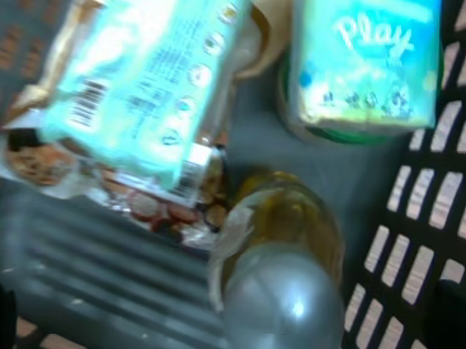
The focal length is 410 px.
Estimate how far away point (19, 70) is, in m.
0.249
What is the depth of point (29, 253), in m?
0.281
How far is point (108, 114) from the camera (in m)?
0.214
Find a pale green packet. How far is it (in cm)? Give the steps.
Location: (133, 93)
Edge pixels: (89, 35), (215, 88)
Apparent size = sqrt((215 - 89)^2 + (88 - 35)^2) = 137 px
Real size ≈ 7.5 cm
Depth = focal length * real size / apparent size = 410 * 7.5 / 137 = 22.4 cm
